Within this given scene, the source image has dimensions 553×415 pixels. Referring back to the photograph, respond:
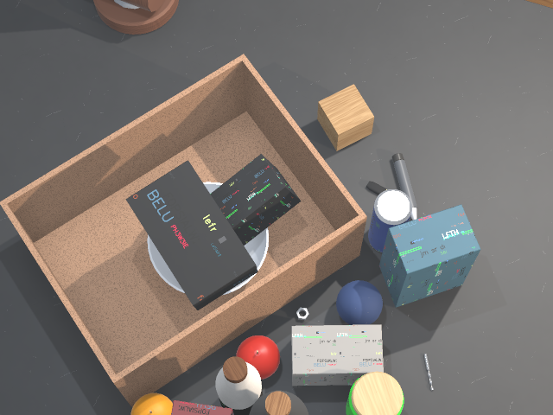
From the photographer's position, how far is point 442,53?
175.4 cm

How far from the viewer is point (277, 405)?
1.26 metres

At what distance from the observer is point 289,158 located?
64.73 inches

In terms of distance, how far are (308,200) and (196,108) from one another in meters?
0.22

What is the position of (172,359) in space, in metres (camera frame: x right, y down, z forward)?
(-0.140, 0.205, 1.480)

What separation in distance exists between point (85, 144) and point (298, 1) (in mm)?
418

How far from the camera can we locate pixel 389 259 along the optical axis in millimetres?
1539

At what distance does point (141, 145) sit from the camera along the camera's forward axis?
159.3 cm

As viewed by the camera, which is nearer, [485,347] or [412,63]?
[485,347]

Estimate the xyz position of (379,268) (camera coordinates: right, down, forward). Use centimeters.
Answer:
(15.3, 9.1, 163.0)

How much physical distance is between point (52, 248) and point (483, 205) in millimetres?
653

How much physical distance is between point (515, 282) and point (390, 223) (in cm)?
23.8

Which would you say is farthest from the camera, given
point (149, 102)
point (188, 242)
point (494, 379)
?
point (149, 102)

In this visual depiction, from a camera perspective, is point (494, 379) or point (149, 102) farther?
point (149, 102)

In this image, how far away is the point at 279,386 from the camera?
157.0cm

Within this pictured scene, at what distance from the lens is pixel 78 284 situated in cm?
162.3

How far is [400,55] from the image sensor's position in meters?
1.75
